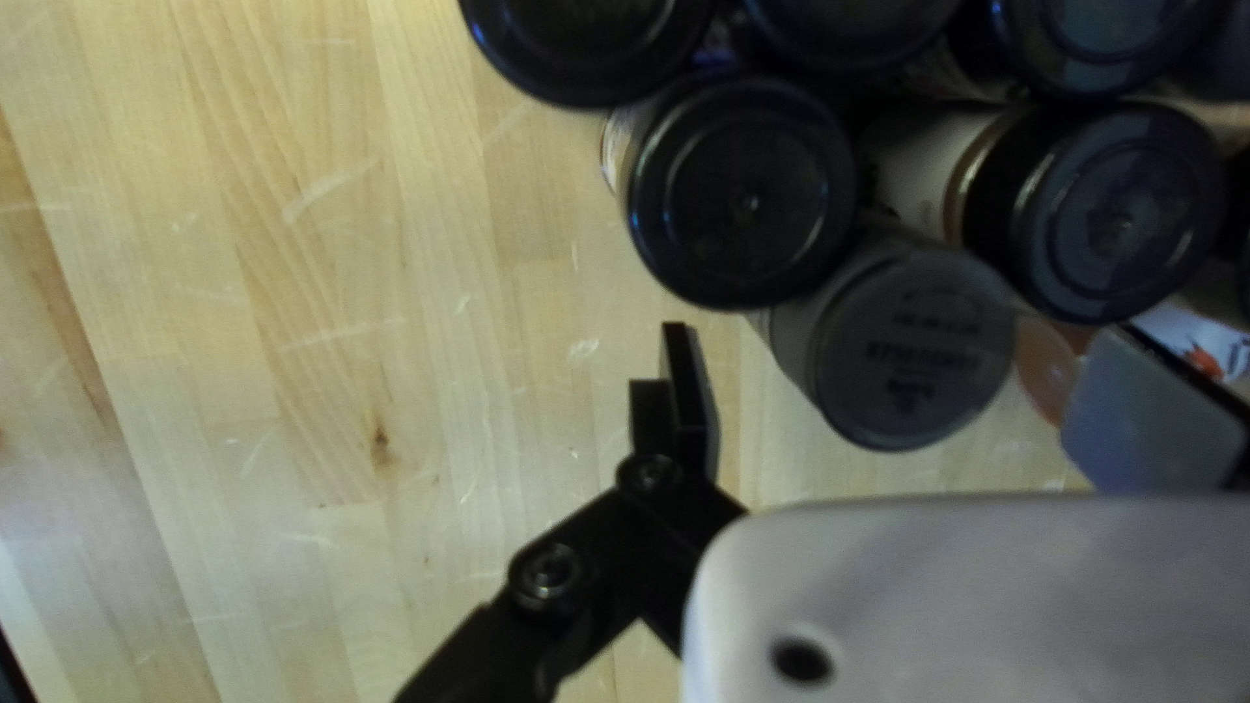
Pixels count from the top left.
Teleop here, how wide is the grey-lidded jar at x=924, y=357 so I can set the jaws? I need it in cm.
about 4.1 centimeters

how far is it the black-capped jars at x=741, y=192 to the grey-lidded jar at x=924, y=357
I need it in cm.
about 5.0 centimeters

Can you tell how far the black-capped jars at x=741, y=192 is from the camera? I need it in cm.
about 12.4 centimeters

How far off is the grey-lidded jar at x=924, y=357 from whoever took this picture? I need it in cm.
about 13.5 centimeters

